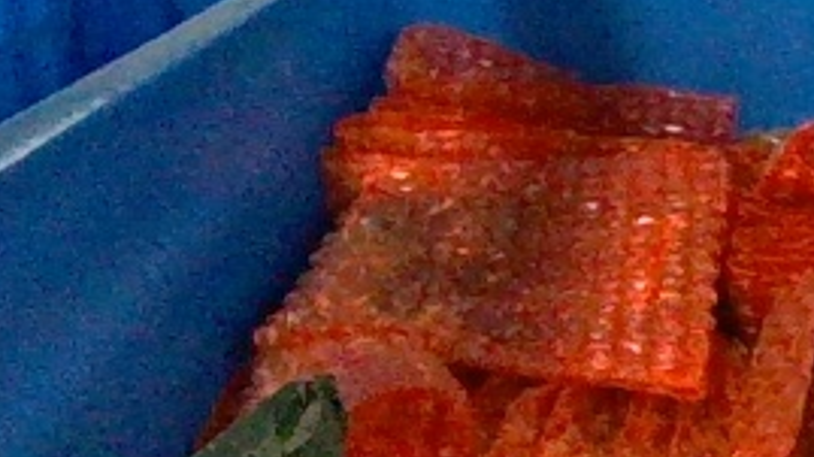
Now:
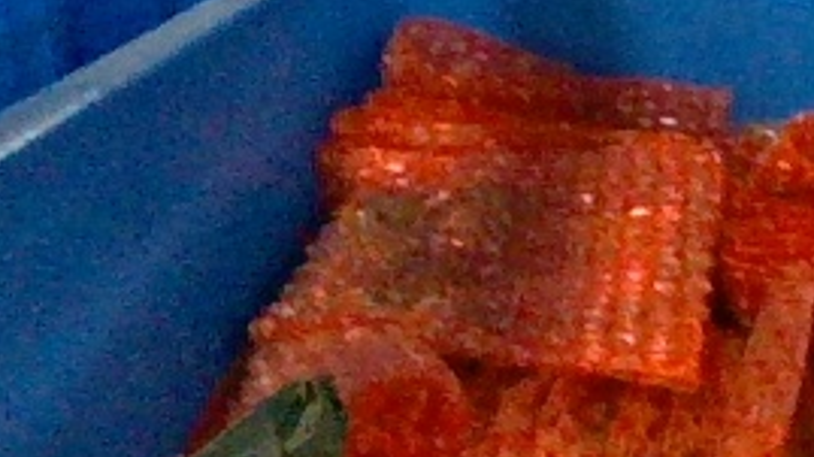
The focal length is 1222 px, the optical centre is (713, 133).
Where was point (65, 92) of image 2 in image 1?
[70, 99]
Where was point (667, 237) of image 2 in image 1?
[672, 246]
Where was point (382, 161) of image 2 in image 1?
[387, 168]
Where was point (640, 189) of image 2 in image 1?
[645, 197]
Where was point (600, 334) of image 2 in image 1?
[605, 343]
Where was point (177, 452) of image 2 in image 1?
out of view
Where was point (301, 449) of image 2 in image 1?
on the gripper
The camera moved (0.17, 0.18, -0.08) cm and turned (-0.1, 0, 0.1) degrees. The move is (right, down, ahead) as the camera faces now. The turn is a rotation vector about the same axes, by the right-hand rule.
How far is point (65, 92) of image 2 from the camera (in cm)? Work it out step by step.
Same point in image 1: (70, 99)
Lens distortion: small
Corrected for the turn = (70, 99) rotated by (0.1, 0, -0.1) degrees = (70, 98)
Shift in y = 98 - 92 = 6 px, too small to triangulate
Depth ≈ 32.6 cm
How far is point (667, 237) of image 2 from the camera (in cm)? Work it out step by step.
Same point in image 1: (672, 246)
Lens distortion: small
Corrected for the turn = (672, 246) rotated by (0.1, 0, -0.1) degrees = (672, 244)
Shift in y = 244 - 237 = 7 px, too small to triangulate
Depth ≈ 39.1 cm
